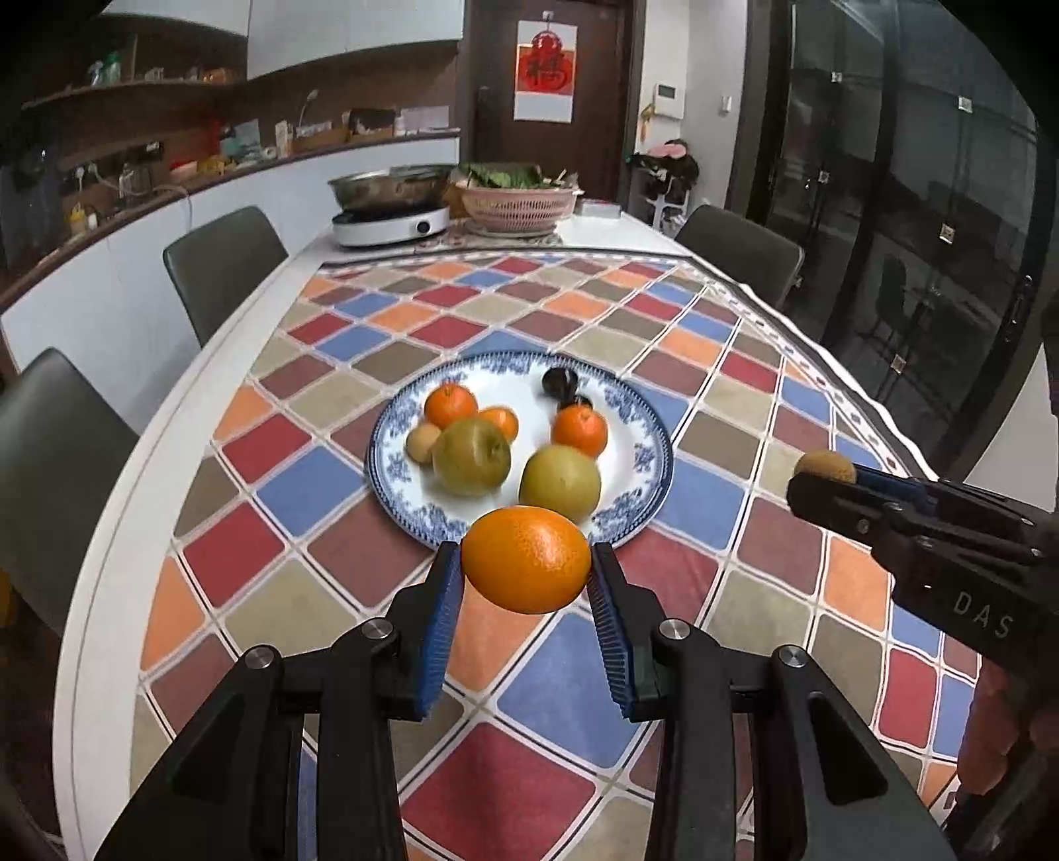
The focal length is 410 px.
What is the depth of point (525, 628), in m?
0.203
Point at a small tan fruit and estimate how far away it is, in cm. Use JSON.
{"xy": [422, 443], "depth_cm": 26.9}
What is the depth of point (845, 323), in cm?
111.8
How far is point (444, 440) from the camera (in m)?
0.241
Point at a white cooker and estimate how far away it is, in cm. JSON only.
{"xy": [391, 226], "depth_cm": 64.1}
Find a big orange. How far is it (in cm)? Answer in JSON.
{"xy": [527, 560], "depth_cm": 10.1}
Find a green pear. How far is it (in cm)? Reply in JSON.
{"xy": [470, 455], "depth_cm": 23.5}
